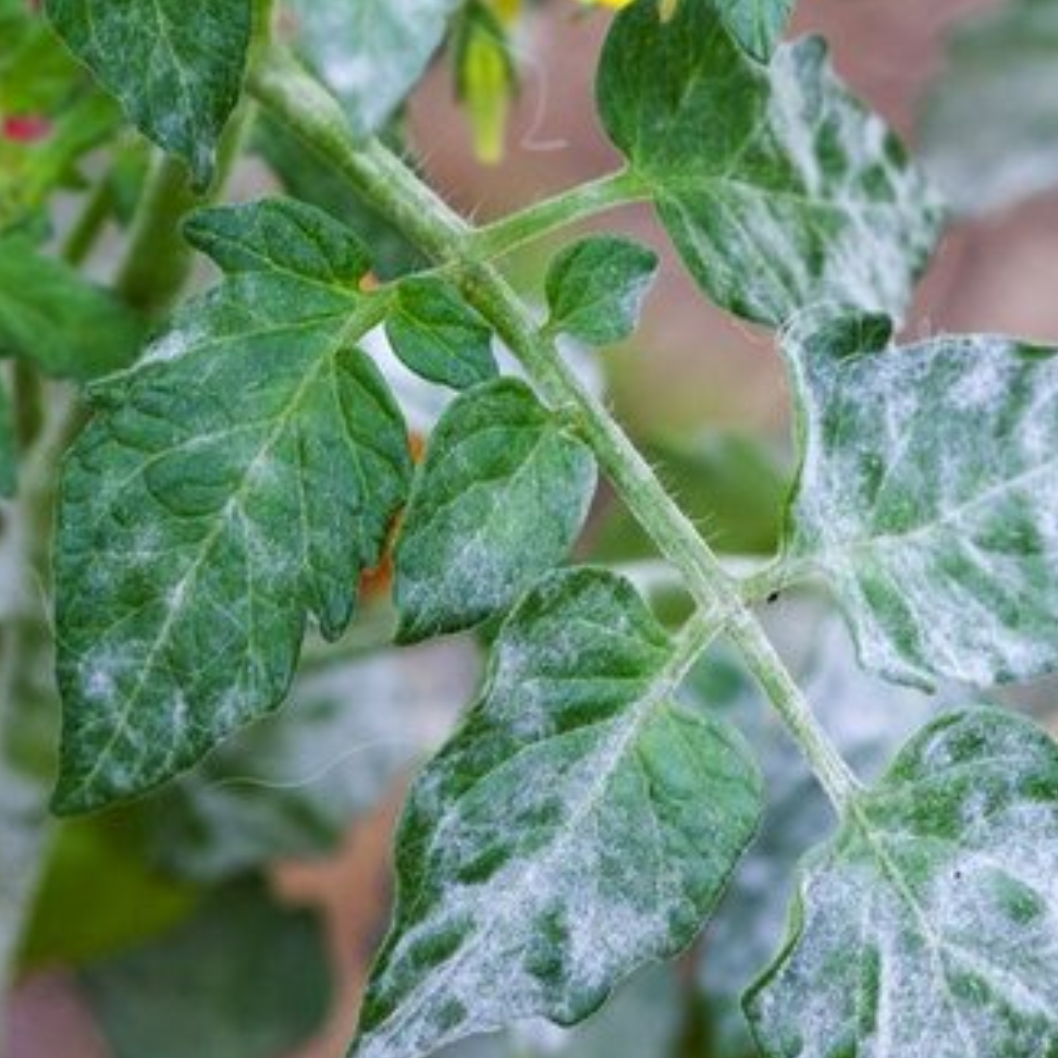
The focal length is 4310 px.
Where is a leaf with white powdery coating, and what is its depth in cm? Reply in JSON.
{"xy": [223, 504], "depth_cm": 41.7}
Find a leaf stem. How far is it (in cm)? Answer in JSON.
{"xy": [550, 380], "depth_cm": 43.0}
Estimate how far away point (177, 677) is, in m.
0.42
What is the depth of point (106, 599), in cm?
41.6
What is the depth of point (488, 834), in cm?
41.8
